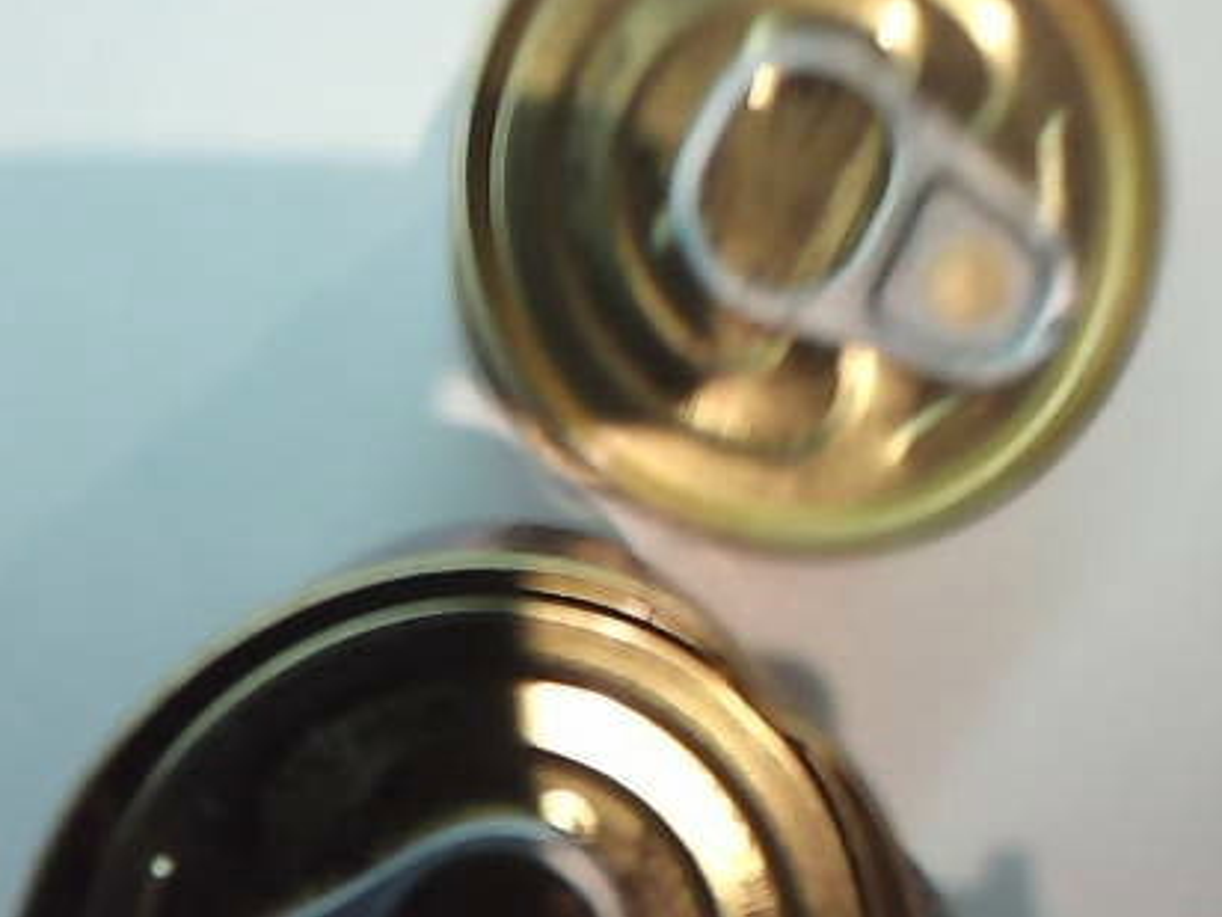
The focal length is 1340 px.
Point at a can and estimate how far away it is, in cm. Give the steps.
Position in the image: (808, 182)
Endpoints: (458, 183), (1158, 183)
Apparent size = 1158 - 458 = 700 px
Actual size ≈ 5.4 cm
Depth = focal length × actual size / apparent size = 1340 × 5.4 / 700 = 10.3 cm
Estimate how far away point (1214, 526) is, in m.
0.181
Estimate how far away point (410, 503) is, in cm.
16.6
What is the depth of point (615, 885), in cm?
8.1
